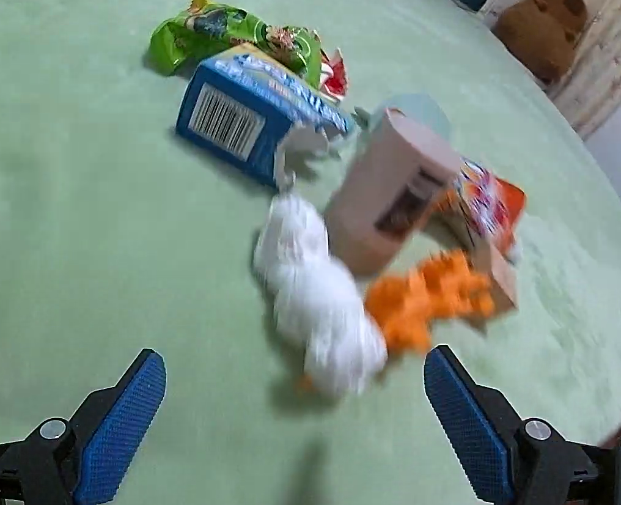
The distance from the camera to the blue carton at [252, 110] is 6.9 in.
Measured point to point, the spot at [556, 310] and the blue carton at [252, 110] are 12.3 in apart.
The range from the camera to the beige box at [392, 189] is 6.8 in.
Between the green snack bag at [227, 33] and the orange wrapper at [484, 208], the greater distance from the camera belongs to the orange wrapper.
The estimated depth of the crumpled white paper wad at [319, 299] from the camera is 5.7 in.
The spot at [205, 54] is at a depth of 8.7 in.
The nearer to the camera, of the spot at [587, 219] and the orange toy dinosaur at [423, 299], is the orange toy dinosaur at [423, 299].
